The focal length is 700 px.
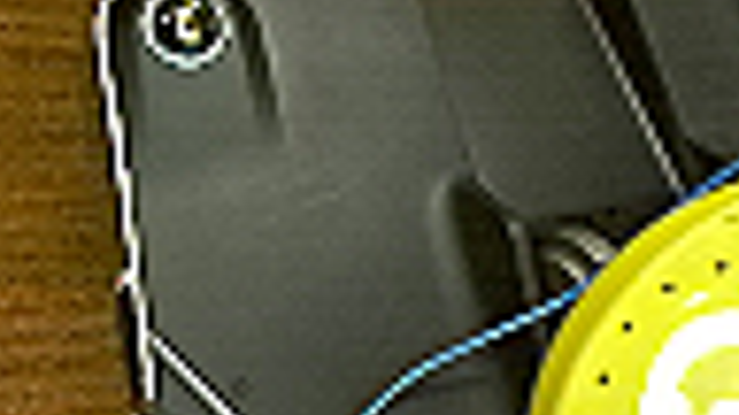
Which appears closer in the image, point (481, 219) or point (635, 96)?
point (481, 219)

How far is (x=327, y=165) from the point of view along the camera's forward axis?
17.99 inches

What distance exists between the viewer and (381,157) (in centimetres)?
46.6

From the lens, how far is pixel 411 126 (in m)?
0.477

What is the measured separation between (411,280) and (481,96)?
0.178 meters

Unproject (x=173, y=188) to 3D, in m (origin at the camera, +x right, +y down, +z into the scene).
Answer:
(-0.119, -0.012, 0.434)

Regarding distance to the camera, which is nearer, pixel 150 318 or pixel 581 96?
pixel 150 318

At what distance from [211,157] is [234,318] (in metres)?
0.103

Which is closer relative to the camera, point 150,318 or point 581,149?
point 150,318

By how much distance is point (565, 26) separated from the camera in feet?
1.935

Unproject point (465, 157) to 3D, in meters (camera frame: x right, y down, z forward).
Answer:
(0.067, -0.035, 0.479)

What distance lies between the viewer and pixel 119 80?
444mm

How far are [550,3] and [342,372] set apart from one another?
374 mm

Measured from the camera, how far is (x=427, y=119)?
482 mm

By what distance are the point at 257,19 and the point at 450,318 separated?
0.239 m

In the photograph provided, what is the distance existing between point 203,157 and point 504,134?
227 mm

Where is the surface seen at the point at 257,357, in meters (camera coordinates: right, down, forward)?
(-0.063, 0.086, 0.409)

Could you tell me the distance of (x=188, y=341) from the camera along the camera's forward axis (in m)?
0.406

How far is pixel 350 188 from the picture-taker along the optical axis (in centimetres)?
45.5

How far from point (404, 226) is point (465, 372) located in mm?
99

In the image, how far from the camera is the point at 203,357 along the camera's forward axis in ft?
1.326
